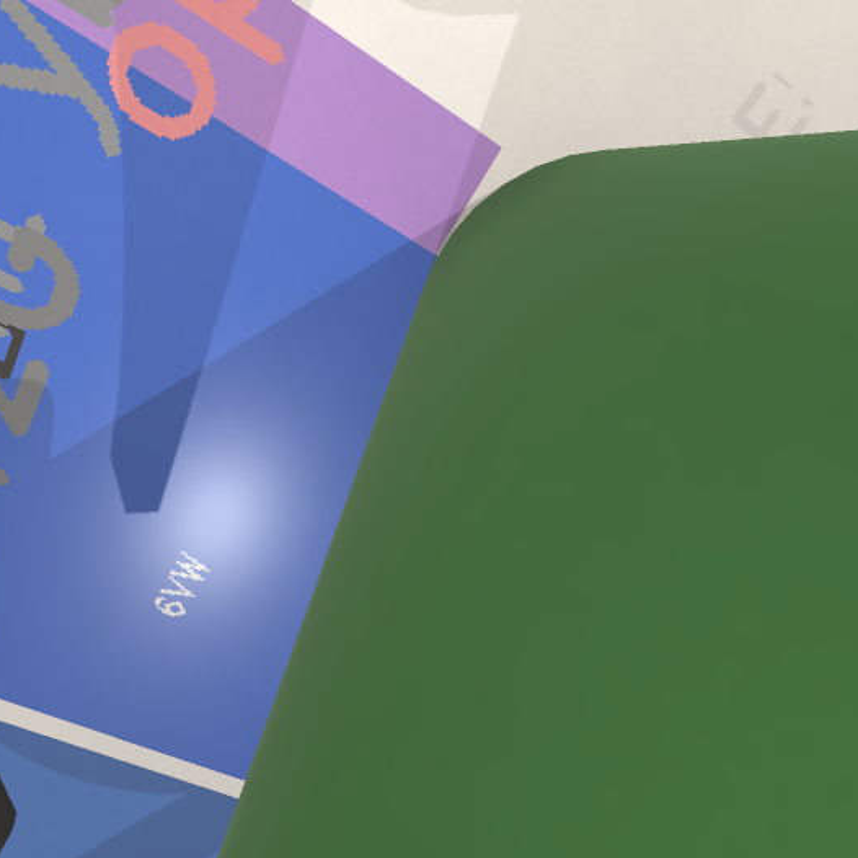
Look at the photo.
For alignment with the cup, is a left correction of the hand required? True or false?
False
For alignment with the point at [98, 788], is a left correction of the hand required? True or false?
True
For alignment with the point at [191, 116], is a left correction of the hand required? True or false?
True
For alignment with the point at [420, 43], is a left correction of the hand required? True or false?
False
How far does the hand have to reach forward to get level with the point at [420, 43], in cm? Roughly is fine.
4
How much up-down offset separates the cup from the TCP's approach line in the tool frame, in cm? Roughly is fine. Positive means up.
8
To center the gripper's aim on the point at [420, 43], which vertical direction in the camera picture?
up
